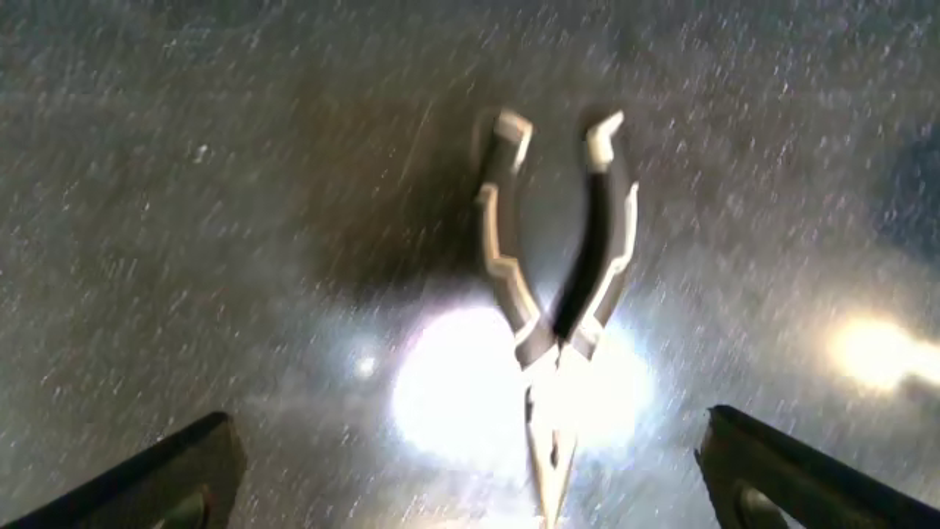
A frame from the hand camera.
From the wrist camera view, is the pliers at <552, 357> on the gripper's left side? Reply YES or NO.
NO
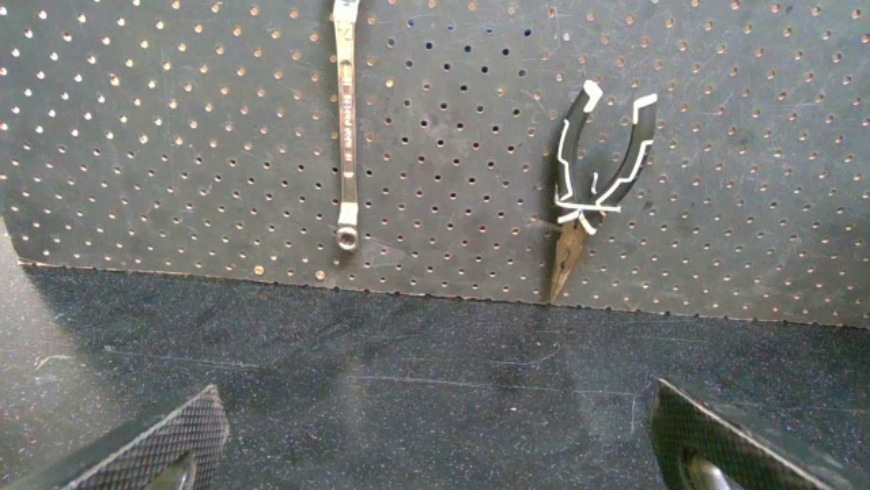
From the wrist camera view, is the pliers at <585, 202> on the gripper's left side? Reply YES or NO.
NO
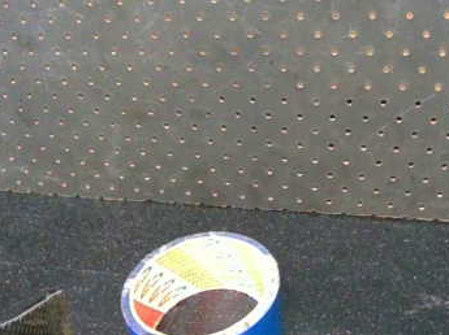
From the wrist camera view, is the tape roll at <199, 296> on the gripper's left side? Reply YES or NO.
YES
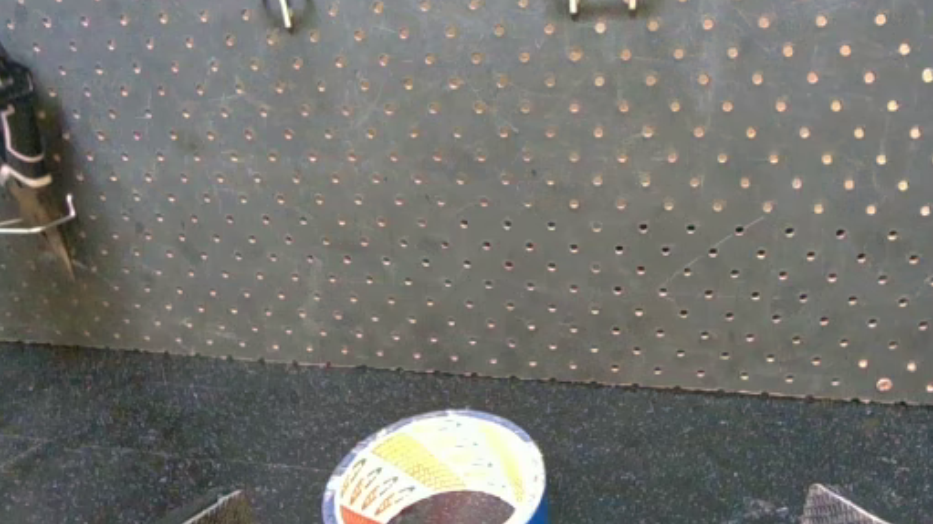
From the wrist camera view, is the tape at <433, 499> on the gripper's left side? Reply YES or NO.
YES
